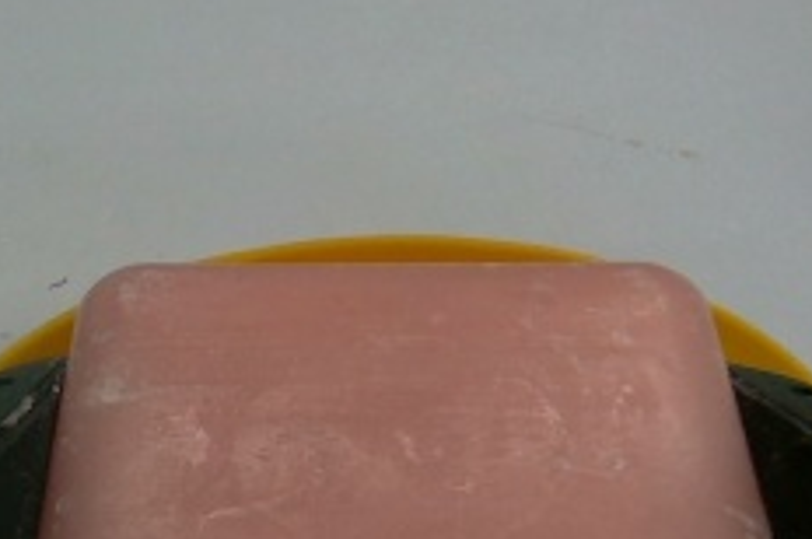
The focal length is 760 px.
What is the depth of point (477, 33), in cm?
21.2
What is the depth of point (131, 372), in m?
0.079
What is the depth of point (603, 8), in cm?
21.8
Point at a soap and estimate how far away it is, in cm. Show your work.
Pixel: (400, 526)
Opposite edges: (47, 500), (757, 500)
Apparent size = 757 − 47 = 710 px
Physical size ≈ 7.1 cm
Depth = focal length × physical size ÷ apparent size = 760 × 7.1 ÷ 710 = 7.6 cm
